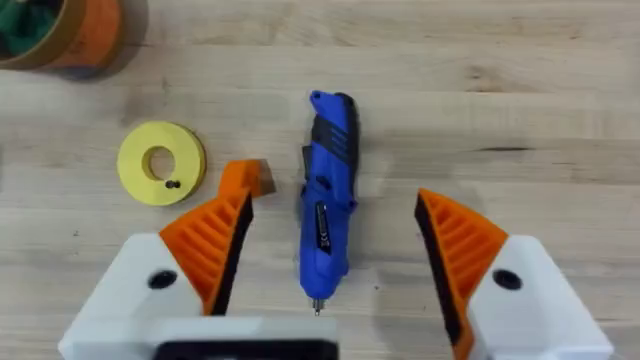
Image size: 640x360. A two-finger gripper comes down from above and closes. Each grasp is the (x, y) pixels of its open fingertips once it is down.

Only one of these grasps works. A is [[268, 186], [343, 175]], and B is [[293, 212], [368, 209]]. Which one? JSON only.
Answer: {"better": "B", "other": "finger_hits_object"}

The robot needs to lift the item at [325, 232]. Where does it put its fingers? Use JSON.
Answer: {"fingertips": [[292, 199], [367, 200]]}

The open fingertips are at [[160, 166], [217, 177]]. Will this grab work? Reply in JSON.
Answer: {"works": true}

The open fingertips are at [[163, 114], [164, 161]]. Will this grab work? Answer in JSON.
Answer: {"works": true}

